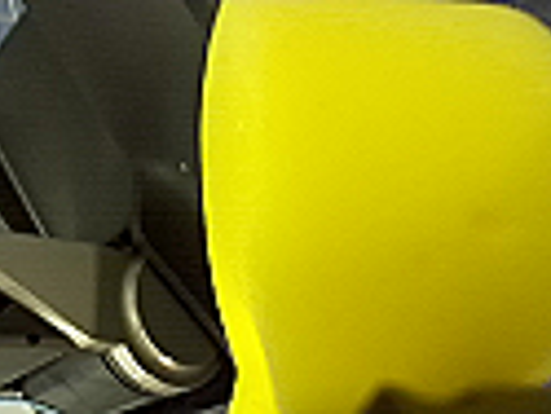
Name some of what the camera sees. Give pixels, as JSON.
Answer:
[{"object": "bright yellow sponge", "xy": [403, 200]}]

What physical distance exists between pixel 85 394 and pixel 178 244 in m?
0.142

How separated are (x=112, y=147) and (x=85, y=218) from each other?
0.092 m

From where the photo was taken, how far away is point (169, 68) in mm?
294

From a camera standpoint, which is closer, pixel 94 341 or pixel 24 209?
pixel 94 341

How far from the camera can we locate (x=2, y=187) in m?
0.426

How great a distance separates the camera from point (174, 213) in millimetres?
321

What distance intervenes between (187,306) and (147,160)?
5.02 inches

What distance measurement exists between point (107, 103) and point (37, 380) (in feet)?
0.788

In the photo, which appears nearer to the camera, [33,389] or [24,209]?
[33,389]

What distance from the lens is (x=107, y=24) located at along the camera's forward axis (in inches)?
11.71

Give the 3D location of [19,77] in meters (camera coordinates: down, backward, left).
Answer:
(-0.136, -0.396, 0.268)

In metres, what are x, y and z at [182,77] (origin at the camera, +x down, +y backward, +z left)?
(-0.099, -0.292, 0.071)

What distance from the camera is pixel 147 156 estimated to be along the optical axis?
0.327 metres

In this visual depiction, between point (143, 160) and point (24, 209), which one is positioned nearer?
point (143, 160)

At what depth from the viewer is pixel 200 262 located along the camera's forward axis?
1.029 feet

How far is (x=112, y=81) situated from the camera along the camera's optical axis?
1.026 ft

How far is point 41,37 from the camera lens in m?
0.371
